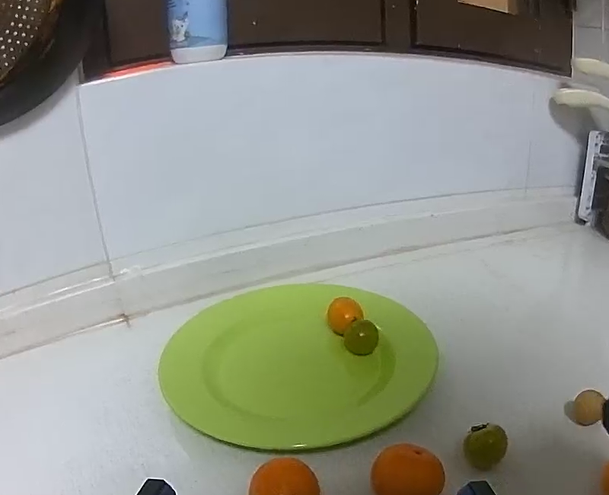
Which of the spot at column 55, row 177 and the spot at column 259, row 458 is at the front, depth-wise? the spot at column 259, row 458
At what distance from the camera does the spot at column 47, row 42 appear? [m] roughly 0.330 metres
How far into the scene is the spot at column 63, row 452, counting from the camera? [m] roughly 0.282 metres
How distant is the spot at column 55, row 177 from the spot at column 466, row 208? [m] roughly 0.498 metres
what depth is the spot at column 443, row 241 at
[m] roughly 0.603 metres
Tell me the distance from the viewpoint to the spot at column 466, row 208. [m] roughly 0.610 metres
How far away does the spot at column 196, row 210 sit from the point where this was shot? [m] roughly 0.477 metres
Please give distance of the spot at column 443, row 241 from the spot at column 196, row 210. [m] roughly 0.320 metres
